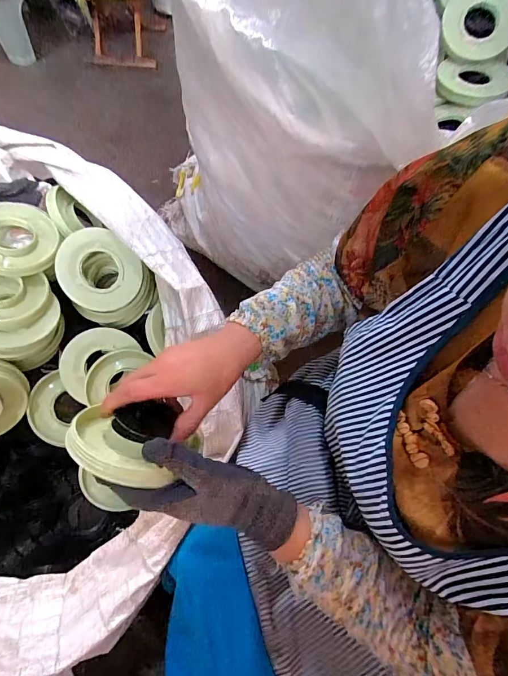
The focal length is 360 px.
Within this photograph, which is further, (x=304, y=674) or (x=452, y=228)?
(x=304, y=674)

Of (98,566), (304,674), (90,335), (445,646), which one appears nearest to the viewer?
(445,646)

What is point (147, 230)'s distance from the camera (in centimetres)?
58.0

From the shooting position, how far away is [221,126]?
0.625 metres

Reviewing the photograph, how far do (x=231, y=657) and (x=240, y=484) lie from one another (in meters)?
0.271

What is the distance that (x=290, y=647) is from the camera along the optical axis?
406 mm

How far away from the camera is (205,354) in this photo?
36.6 centimetres

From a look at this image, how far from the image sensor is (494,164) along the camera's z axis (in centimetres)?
22.5

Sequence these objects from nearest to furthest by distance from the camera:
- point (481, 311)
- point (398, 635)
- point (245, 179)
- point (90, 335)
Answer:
1. point (481, 311)
2. point (398, 635)
3. point (90, 335)
4. point (245, 179)

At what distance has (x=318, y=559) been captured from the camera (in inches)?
11.95

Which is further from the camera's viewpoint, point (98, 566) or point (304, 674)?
point (98, 566)

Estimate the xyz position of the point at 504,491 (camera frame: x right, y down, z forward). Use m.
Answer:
(0.150, 0.093, 0.205)

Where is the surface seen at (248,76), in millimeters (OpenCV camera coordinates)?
(-7, -326, 469)

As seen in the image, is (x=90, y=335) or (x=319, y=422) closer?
(x=319, y=422)

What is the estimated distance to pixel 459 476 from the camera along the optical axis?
240 mm

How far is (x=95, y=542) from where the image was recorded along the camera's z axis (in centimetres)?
55.7

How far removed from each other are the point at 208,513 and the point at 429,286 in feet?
0.858

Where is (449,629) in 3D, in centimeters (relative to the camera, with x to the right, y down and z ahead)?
(15.5, 23.2, 26.6)

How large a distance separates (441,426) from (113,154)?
1.943m

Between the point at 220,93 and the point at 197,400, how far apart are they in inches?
19.23

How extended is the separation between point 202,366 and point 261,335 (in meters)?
0.069

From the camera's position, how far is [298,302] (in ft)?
1.365

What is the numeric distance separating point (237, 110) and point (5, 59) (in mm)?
1984
